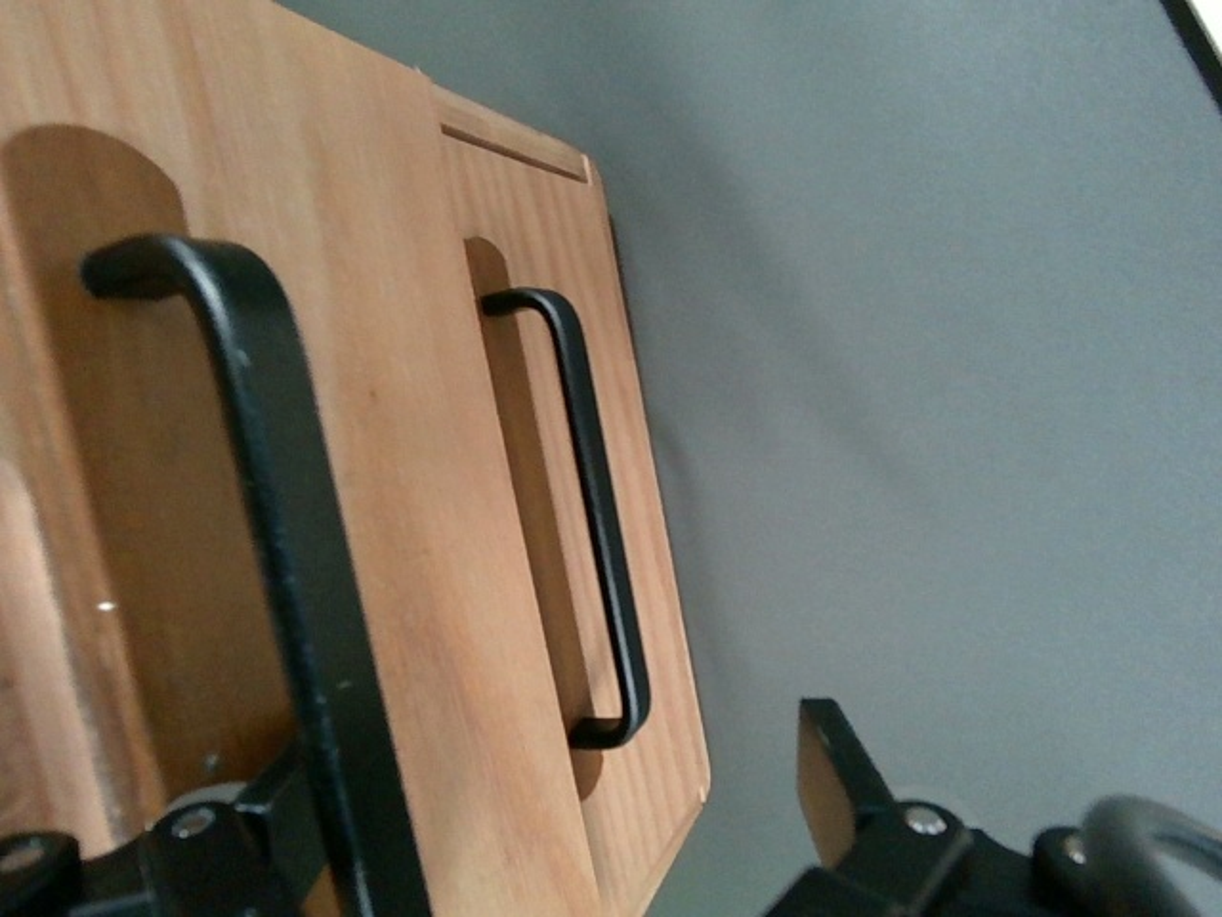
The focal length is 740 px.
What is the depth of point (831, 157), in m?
0.33
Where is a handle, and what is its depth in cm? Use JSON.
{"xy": [235, 297], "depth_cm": 10.4}
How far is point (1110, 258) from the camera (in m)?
0.29
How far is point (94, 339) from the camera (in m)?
0.12
